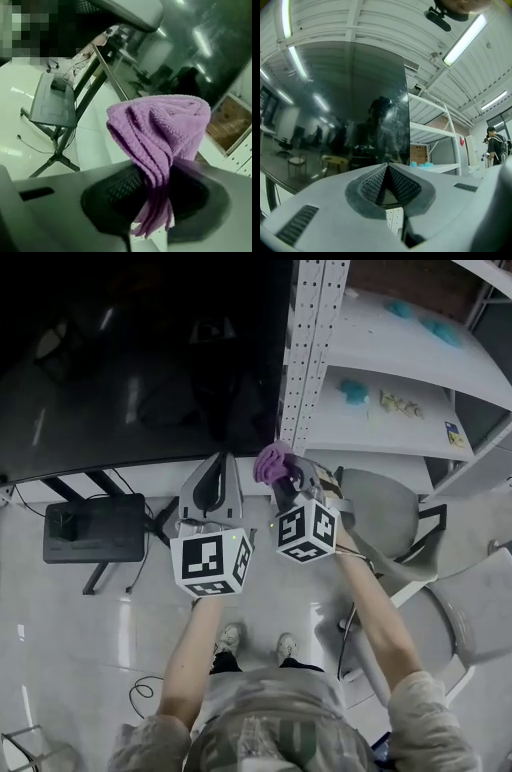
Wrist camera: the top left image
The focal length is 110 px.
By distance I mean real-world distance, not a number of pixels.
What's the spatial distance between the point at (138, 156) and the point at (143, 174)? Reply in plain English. Going straight from the point at (138, 156) to the point at (143, 174) covers 1.9 cm.
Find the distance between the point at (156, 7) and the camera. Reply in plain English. Seen from the camera, the point at (156, 7) lies at a depth of 6.3 cm.
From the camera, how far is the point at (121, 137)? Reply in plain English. From where the picture was taken, the point at (121, 137) is about 8.5 cm away.
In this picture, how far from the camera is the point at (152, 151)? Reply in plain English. The point at (152, 151) is at a depth of 8.7 cm.
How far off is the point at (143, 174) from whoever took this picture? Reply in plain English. The point at (143, 174) sits 9.1 cm from the camera.
